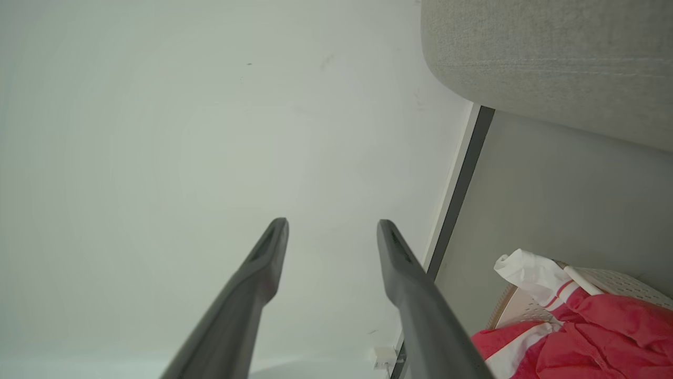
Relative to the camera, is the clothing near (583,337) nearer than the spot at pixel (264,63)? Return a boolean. True
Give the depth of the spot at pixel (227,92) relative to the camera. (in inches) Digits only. 21.9
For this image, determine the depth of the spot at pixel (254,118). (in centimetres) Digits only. 58.8
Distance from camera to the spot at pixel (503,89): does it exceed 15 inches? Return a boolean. False
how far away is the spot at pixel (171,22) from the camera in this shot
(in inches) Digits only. 19.1
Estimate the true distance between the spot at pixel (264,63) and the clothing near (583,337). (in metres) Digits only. 0.713
